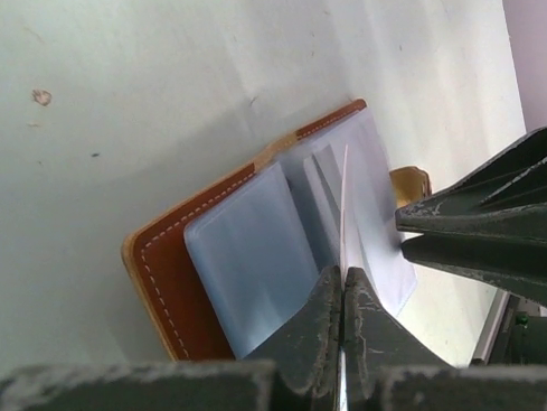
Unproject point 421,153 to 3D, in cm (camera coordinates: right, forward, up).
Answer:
(9.3, 29.4, 3.2)

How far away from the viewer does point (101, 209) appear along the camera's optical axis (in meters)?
0.13

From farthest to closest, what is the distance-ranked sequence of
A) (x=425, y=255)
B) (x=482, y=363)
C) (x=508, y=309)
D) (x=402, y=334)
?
(x=508, y=309) > (x=482, y=363) > (x=425, y=255) > (x=402, y=334)

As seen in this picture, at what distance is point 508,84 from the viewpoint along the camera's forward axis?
49.3 centimetres

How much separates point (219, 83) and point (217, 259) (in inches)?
2.74

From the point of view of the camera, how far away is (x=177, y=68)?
0.15 metres

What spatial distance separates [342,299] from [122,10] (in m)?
0.10

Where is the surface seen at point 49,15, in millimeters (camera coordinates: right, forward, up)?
(-53, 126, 46)

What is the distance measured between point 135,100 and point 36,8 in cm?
3.0

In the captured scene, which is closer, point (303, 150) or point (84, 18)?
point (84, 18)

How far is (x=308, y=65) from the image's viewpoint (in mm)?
207

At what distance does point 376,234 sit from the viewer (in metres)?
0.20

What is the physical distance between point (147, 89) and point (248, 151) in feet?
0.14

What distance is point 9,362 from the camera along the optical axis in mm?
112

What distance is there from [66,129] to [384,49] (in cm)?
19.0

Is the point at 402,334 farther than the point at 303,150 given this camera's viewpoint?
No

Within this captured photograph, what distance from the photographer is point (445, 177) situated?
1.057ft

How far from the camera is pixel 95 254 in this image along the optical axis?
5.07 inches

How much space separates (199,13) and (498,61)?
0.40 meters

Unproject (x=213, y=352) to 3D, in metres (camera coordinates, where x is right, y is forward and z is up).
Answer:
(-0.015, 0.123, -0.037)

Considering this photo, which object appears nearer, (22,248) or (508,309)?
(22,248)

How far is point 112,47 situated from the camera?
0.14 m

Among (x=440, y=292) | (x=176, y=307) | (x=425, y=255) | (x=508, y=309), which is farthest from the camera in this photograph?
(x=508, y=309)
